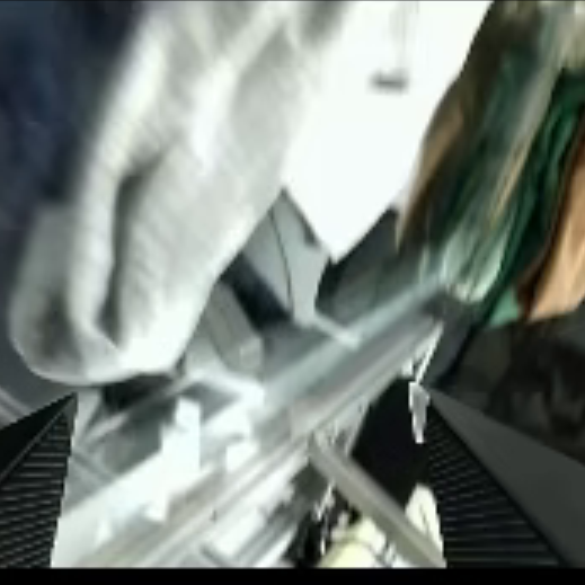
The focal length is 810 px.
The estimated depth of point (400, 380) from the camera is 844 mm.
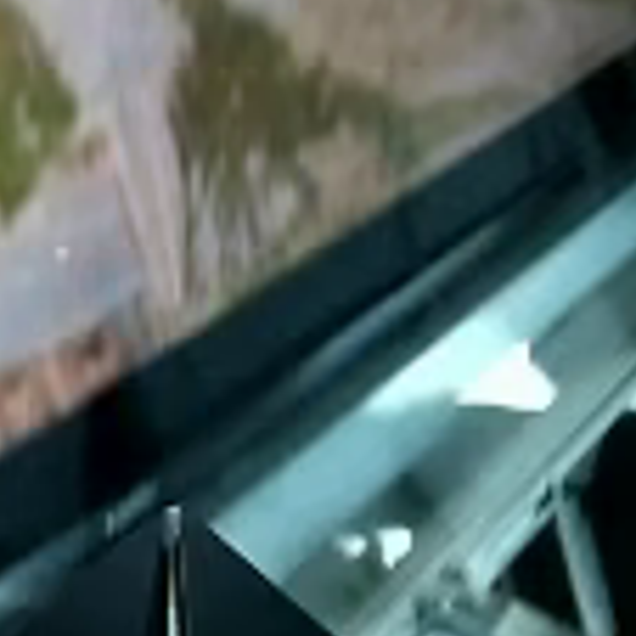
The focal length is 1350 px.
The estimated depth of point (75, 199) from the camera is 450 mm.
